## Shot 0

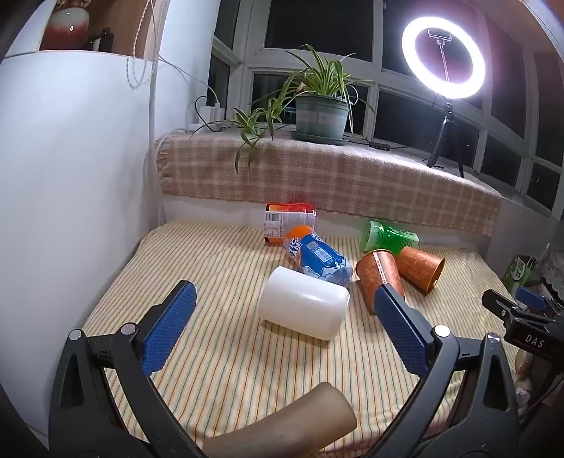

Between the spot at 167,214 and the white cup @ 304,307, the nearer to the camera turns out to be the white cup @ 304,307.
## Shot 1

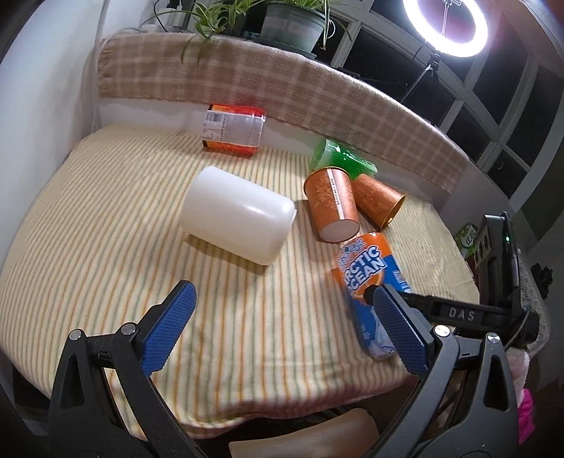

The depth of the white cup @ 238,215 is 7.2 in.
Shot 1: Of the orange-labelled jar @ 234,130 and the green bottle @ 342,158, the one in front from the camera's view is the orange-labelled jar.
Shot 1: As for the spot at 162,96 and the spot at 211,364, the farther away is the spot at 162,96.
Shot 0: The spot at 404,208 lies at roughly 17.1 in from the camera.
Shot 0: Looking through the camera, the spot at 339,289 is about 9.6 in away.
